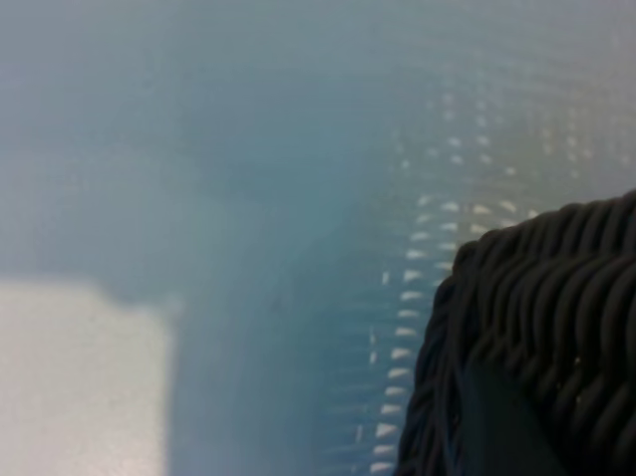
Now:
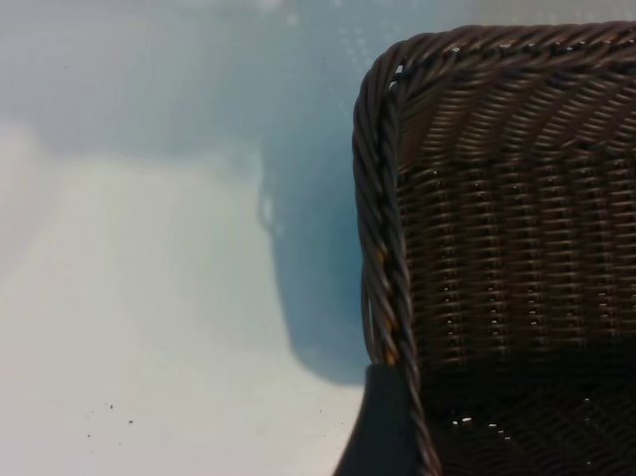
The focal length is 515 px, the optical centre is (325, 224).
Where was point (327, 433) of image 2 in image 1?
out of view
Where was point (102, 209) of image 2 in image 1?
out of view
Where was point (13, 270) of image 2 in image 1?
out of view
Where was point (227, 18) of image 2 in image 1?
out of view
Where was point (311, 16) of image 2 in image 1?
out of view
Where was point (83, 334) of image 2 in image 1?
out of view
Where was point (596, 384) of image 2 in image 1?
out of view
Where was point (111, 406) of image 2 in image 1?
out of view
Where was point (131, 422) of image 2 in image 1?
out of view
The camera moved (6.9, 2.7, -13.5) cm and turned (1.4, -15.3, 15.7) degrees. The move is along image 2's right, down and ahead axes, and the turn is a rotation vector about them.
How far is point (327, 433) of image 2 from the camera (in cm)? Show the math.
In image 1: out of view, so can't triangulate
Estimated depth ≈ 41.3 cm
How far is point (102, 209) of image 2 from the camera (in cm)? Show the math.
In image 1: out of view, so can't triangulate
Estimated depth ≈ 39.5 cm
